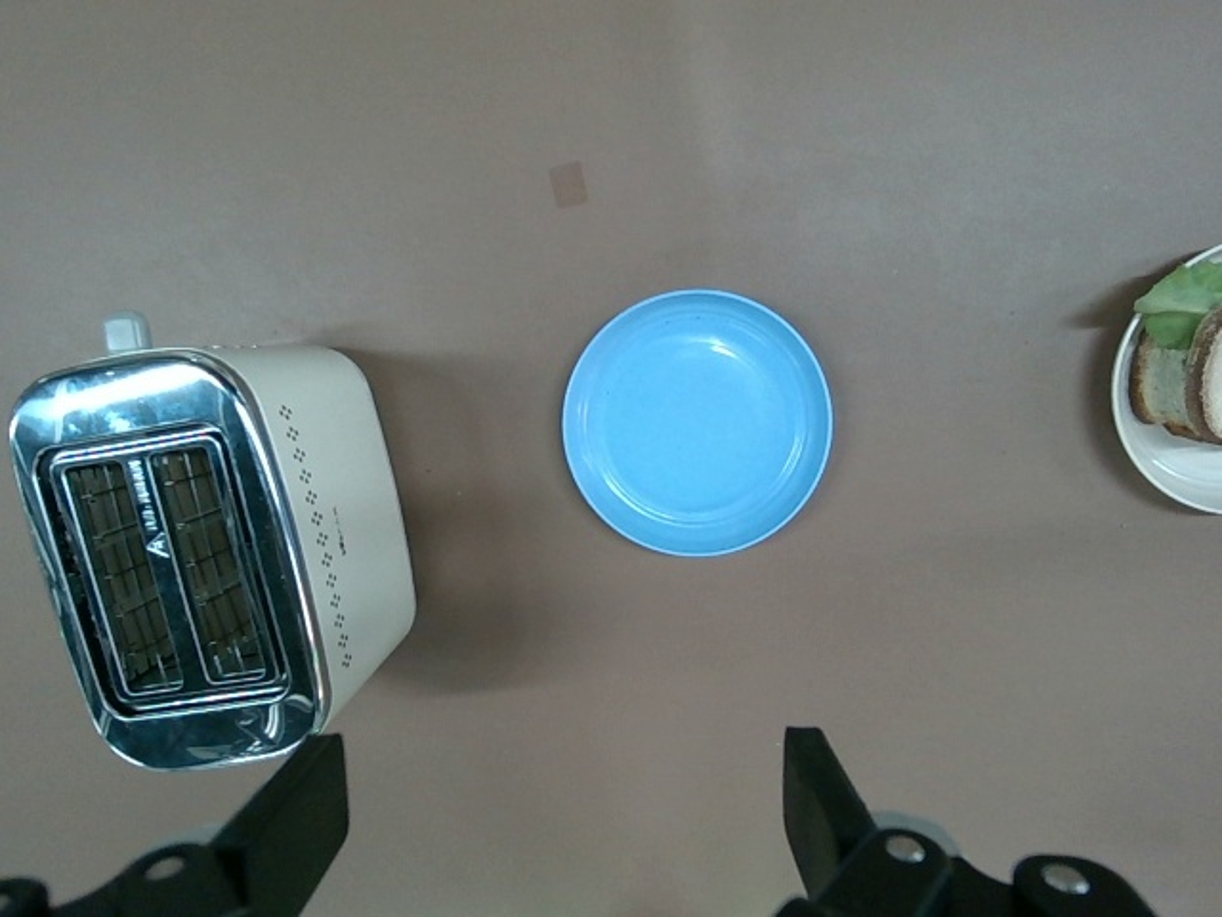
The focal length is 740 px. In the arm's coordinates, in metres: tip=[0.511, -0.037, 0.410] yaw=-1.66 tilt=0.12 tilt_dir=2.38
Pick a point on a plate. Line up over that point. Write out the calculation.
Plate: at (697, 400)
Where the gripper would land: (644, 449)
Gap right in the picture ≈ 0.041 m
Gap up in the picture ≈ 0.037 m
Picture right, in the arm's axes = (cos(yaw), sin(yaw)) = (cos(-1.66), sin(-1.66)) = (-0.089, -0.996)
Picture up, in the arm's axes = (-sin(yaw), cos(yaw)) = (0.996, -0.089)
Move = gap right * picture right + gap up * picture up = 0.041 * (-0.089, -0.996) + 0.037 * (0.996, -0.089) = (0.033, -0.044) m
New position = tip + move = (0.511, -0.037) + (0.033, -0.044) = (0.544, -0.081) m
Distance to move = sqrt(0.033^2 + (-0.044)^2) = 0.055 m
Lined up before the move (within 0.02 m)? 0.055 >= 0.02, so no
